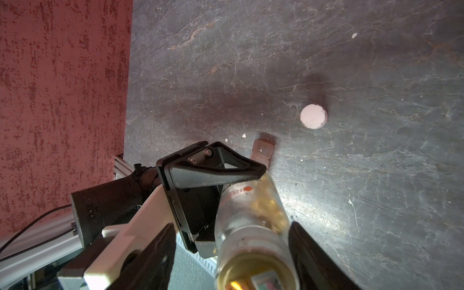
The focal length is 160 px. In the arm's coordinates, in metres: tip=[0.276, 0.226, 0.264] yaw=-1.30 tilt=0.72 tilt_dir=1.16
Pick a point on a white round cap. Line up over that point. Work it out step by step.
White round cap: pixel (313, 116)
Going straight down, the gripper lands at: (227, 234)
Error right in the image: about 0.023 m
Error up in the image: about 0.076 m
Image right, in the arm's axes = (cos(yaw), sin(yaw)) = (cos(-1.30), sin(-1.30)) = (0.267, -0.964)
Image up, in the arm's axes = (-sin(yaw), cos(yaw)) = (0.964, 0.267)
Move = error right * image right + error up * image up = 0.023 * (0.267, -0.964) + 0.076 * (0.964, 0.267) = (0.079, -0.002) m
Goal = tip + move = (0.276, 0.226) + (0.079, -0.002) = (0.355, 0.224) m
Length of the move = sqrt(0.079^2 + (-0.002)^2) = 0.079 m
Lined up before moving (within 0.02 m)? 0.079 >= 0.02, so no
